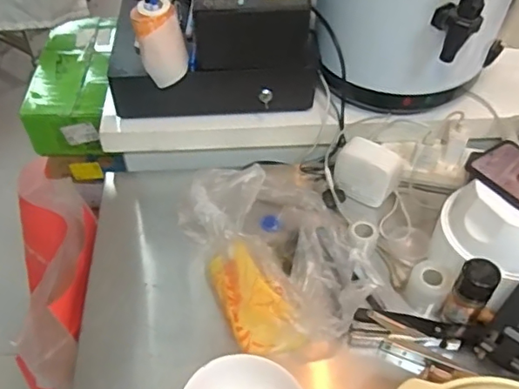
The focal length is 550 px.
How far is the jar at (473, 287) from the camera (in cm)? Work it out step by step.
Opposite edges: (488, 260), (454, 323)
Physical size ≈ 9.1 cm
Apparent size = √((488 − 454)² + (323 − 260)²) = 72 px
Distance from the camera = focal length × physical size / apparent size = 550 × 9.1 / 72 = 69.5 cm
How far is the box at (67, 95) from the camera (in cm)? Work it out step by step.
Opposite edges: (73, 20), (58, 156)
Physical size ≈ 30.5 cm
Apparent size = √((73 − 58)² + (156 − 20)²) = 137 px
Distance from the camera = focal length × physical size / apparent size = 550 × 30.5 / 137 = 122.4 cm
